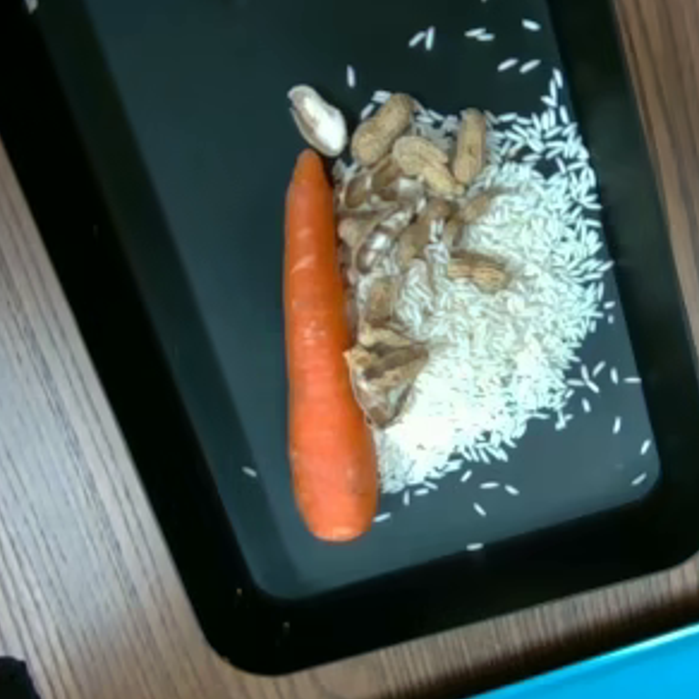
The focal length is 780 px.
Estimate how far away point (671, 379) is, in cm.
27.4
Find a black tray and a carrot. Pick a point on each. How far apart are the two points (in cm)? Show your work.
Black tray: at (135, 82), depth ≈ 26.7 cm
Carrot: at (331, 451), depth ≈ 26.8 cm
Difference in the image plane ≈ 14.4 cm
Depth difference = 26.8 − 26.7 = 0.1 cm
Distance = √(difference in the image plane² + depth difference²) = √(14.4² + 0.1²) = 14.4 cm
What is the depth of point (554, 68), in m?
0.264
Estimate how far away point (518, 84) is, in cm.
26.5
